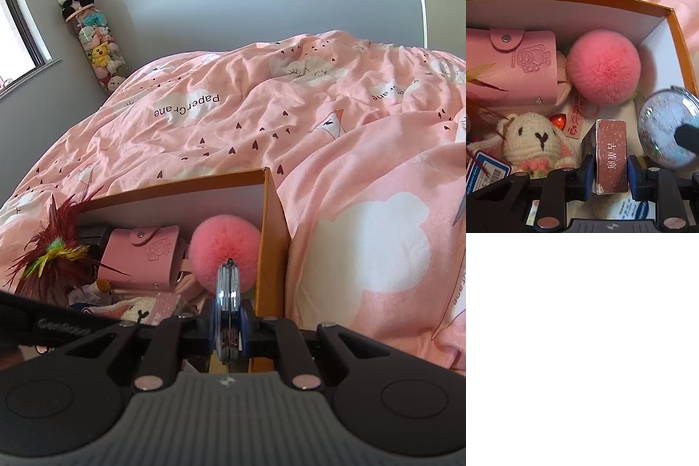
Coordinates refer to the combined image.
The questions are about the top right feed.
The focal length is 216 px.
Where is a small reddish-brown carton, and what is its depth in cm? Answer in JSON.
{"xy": [611, 147], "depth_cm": 14.2}
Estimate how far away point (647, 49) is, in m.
0.257
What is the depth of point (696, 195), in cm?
8.5
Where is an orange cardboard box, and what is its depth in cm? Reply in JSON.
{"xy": [679, 46], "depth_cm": 20.4}
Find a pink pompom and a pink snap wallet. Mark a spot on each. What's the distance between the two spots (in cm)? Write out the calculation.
Pink pompom: pixel (604, 65), depth ~ 21.1 cm
Pink snap wallet: pixel (507, 65), depth ~ 18.5 cm
Gap in the image plane ~ 9.2 cm
Depth gap = 21.1 - 18.5 = 2.6 cm
Straight-line distance = sqrt(gap in the image plane**2 + depth gap**2) = sqrt(9.2**2 + 2.6**2) = 9.6 cm
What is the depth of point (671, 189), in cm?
8.1
